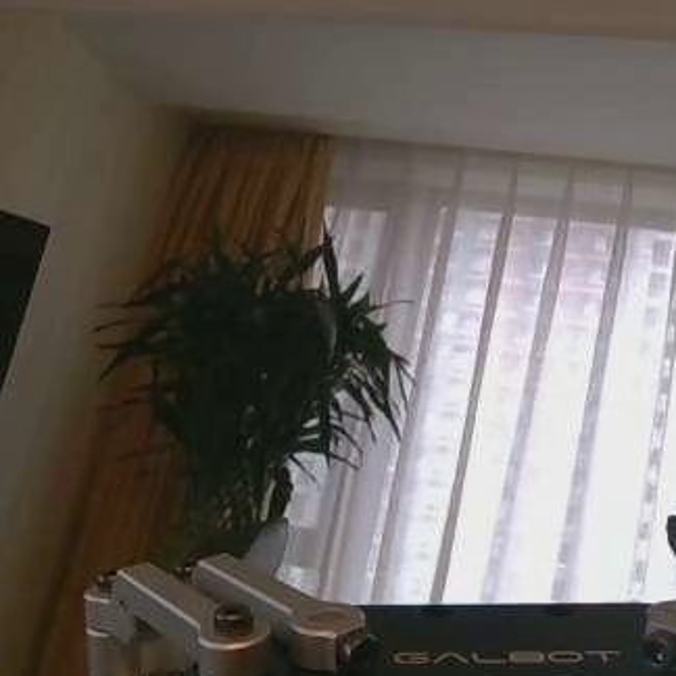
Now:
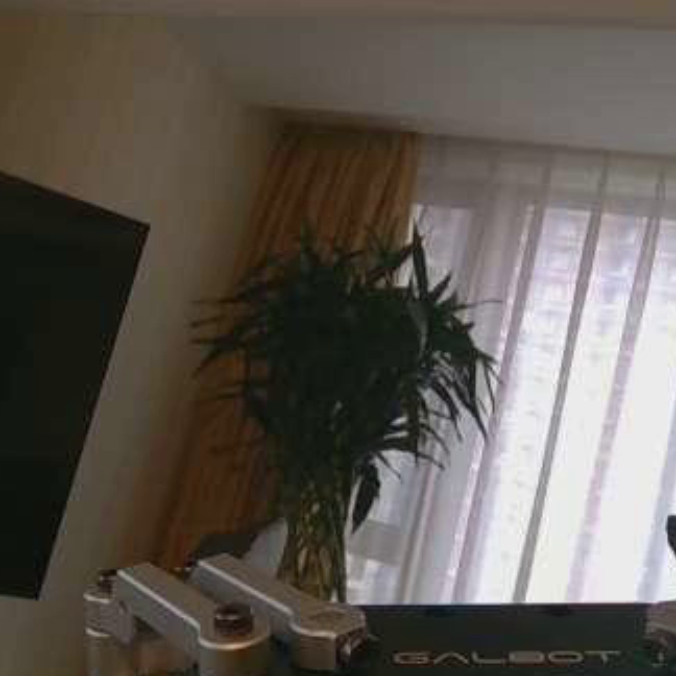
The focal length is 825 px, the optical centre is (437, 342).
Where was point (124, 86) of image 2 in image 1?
[22, 84]
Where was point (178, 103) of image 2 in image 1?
[81, 102]
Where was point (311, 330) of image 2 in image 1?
[221, 333]
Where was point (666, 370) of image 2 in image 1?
[577, 368]
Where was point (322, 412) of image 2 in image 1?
[233, 415]
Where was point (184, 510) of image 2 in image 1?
[93, 520]
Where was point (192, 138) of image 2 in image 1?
[97, 138]
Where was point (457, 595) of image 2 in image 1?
[376, 597]
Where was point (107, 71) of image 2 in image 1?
[4, 68]
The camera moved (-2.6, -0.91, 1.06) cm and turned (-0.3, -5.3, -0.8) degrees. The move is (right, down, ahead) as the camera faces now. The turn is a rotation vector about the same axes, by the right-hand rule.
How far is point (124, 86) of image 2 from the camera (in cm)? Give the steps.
Same point in image 1: (22, 84)
Lens distortion: small
Corrected for the turn = (22, 84) rotated by (0.3, 5.3, 0.8) degrees = (117, 85)
Disparity in x = 117 - 124 = -7 px, too small to triangulate
Depth ≈ 222.6 cm
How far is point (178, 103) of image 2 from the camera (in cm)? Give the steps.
Same point in image 1: (81, 102)
Lens distortion: small
Corrected for the turn = (81, 102) rotated by (0.3, 5.3, 0.8) degrees = (171, 101)
Disparity in x = 171 - 178 = -7 px, too small to triangulate
Depth ≈ 238.4 cm
